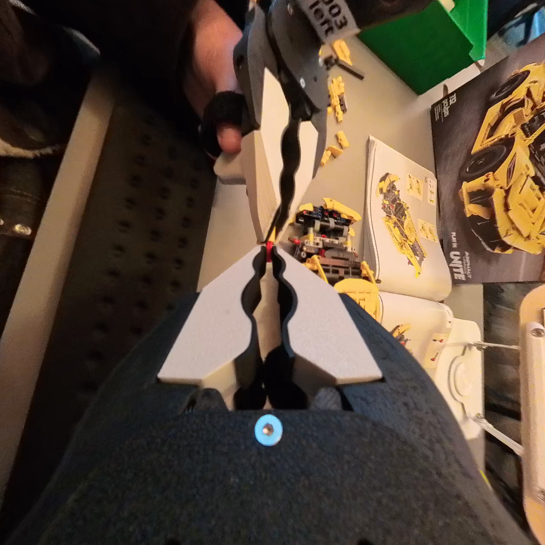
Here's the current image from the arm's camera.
- I want to know how far the spot at (25, 214) is from the camera.
(A) 20.0 cm
(B) 40.9 cm
- (A)
- So how far away from us is the spot at (167, 153) in this picture?
(A) 22.0 cm
(B) 12.7 cm
- (A)
- how far away is the spot at (525, 251) from the camera in this shot
(A) 36.0 cm
(B) 67.8 cm
(C) 19.1 cm
- (A)
- How much distance separates the camera from the spot at (231, 386)?
(A) 7.0 cm
(B) 15.8 cm
(C) 10.5 cm
(D) 23.6 cm
- (A)
